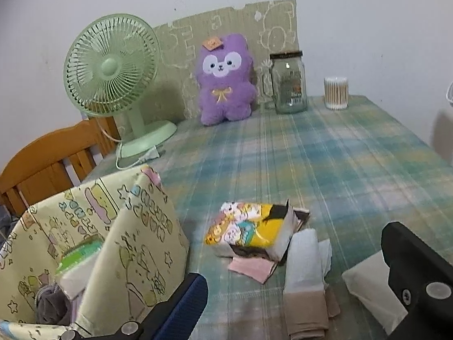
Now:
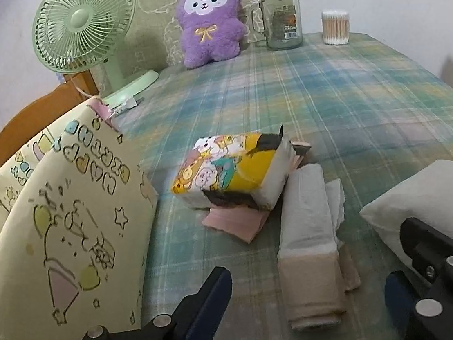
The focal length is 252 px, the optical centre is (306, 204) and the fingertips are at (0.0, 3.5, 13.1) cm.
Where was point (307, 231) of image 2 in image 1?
[304, 275]
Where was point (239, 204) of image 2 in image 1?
[256, 256]
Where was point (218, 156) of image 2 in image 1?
[241, 219]
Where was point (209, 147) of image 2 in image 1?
[233, 211]
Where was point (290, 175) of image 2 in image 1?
[293, 236]
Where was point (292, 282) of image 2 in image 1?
[292, 309]
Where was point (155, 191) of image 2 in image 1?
[187, 239]
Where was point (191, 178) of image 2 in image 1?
[221, 234]
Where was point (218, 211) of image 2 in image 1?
[239, 259]
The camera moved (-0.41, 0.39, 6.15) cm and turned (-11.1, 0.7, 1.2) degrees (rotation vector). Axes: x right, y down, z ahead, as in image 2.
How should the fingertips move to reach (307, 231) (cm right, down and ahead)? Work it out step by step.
Same point in image 1: (304, 275)
Lens distortion: small
Corrected for the turn = (304, 275) rotated by (11.1, -0.7, -1.2) degrees = (302, 224)
Disparity in y = 224 - 231 = -7 px, too small to triangulate
Estimated depth: about 13.2 cm
Right of the camera = (x - centre x) * depth / focal length = (307 - 306) * 13.2 / 252 = 0.1 cm
Down from the camera = (y - centre y) * depth / focal length = (231 - 204) * 13.2 / 252 = 1.4 cm
From the fingertips = (right, down, depth) - fingertips = (0.1, 1.4, 13.2) - (0.0, 3.5, 13.1) = (0.1, -2.1, 0.1) cm
Would closing now pinch that exact spot? no
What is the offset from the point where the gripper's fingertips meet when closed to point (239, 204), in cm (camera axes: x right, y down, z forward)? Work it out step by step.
Same point in image 1: (256, 256)
Lens distortion: small
Corrected for the turn = (256, 256) rotated by (11.1, -0.7, -1.2) degrees = (254, 208)
Disparity in x = 254 - 239 = 15 px
Pixels from centre = 254 - 306 = -52 px
Depth = (focal length * move right - pixels from centre * move ahead) / disparity = (252 * (-0.41) - (-52) * 6.15) / 15 = (-103.32 - (-319.8)) / 15 = 216.48 / 15 = 14.4 cm
Right of the camera = (x - centre x) * depth / focal length = (239 - 306) * 14.4 / 252 = -3.8 cm
Down from the camera = (y - centre y) * depth / focal length = (204 - 204) * 14.4 / 252 = 0.0 cm
From the fingertips = (right, down, depth) - fingertips = (-3.8, 0.0, 14.4) - (0.0, 3.5, 13.1) = (-3.8, -3.5, 1.3) cm
Would closing now pinch that exact spot? no
